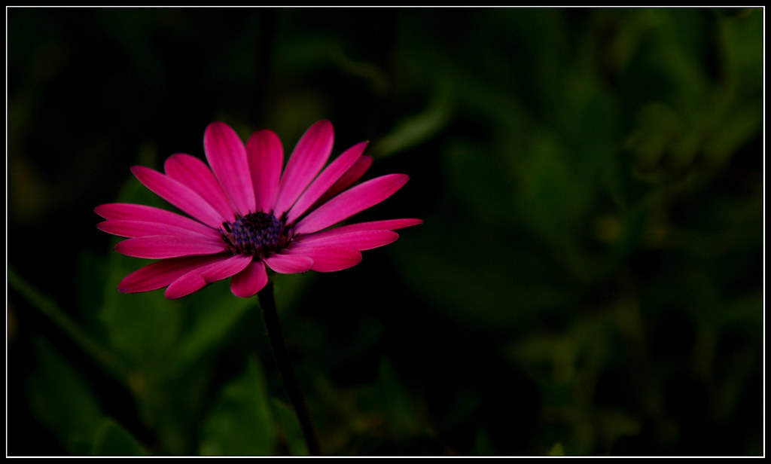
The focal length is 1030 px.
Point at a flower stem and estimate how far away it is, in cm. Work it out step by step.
Position in the image: (286, 367)
Edges: (263, 288), (315, 455)
Apparent size = √((315 - 263)² + (455 - 288)²) = 175 px
True size ≈ 3.0 cm
Distance from the camera = focal length · true size / apparent size = 1030 · 3.0 / 175 = 17.7 cm
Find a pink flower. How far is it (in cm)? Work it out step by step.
Position in the image: (252, 212)
Edges: (102, 229), (405, 183)
Apparent size = √((405 - 102)² + (229 - 183)²) = 306 px
True size ≈ 5.8 cm
Distance from the camera = focal length · true size / apparent size = 1030 · 5.8 / 306 = 19.5 cm
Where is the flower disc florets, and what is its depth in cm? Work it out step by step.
Position in the image: (255, 234)
Edges: (222, 235), (287, 233)
Apparent size = √((287 - 222)² + (235 - 233)²) = 65 px
True size ≈ 1.2 cm
Distance from the camera = focal length · true size / apparent size = 1030 · 1.2 / 65 = 19.0 cm
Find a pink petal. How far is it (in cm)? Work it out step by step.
Position in the image: (149, 230)
Edges: (96, 225), (218, 234)
Apparent size = √((218 - 96)² + (234 - 225)²) = 122 px
True size ≈ 2.2 cm
Distance from the camera = focal length · true size / apparent size = 1030 · 2.2 / 122 = 18.6 cm
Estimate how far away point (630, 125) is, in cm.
26.0
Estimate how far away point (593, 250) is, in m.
0.29
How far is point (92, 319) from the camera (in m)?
0.24
